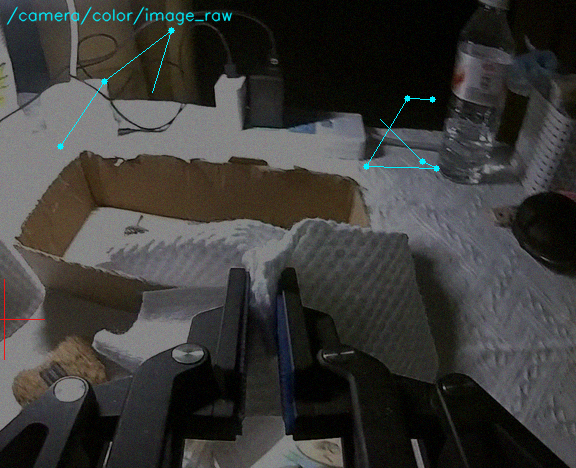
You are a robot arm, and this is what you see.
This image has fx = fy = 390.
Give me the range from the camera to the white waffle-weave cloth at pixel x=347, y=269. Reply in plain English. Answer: 13.3 cm.
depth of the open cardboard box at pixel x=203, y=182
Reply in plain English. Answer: Its depth is about 33.2 cm.
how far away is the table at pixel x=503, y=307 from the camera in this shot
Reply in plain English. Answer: I'd say 30.0 cm.
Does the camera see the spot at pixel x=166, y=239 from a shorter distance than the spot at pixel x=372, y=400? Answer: no
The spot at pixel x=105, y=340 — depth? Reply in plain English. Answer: About 14.9 cm from the camera.
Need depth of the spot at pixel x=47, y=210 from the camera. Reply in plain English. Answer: Approximately 28.5 cm.
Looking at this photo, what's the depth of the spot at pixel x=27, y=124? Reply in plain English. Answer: Its depth is about 43.4 cm.
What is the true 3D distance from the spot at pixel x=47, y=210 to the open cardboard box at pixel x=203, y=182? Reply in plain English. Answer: That's roughly 14.3 cm.
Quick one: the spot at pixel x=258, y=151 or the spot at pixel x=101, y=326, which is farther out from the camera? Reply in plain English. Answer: The spot at pixel x=258, y=151 is more distant.
